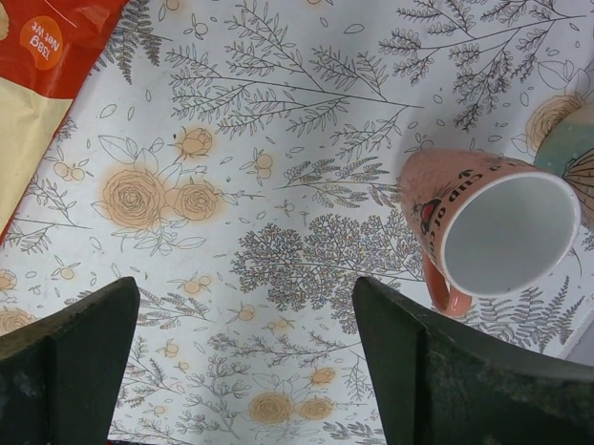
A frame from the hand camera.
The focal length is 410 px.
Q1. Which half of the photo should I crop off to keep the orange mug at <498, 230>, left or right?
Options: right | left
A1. left

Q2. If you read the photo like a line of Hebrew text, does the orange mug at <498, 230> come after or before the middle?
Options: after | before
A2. before

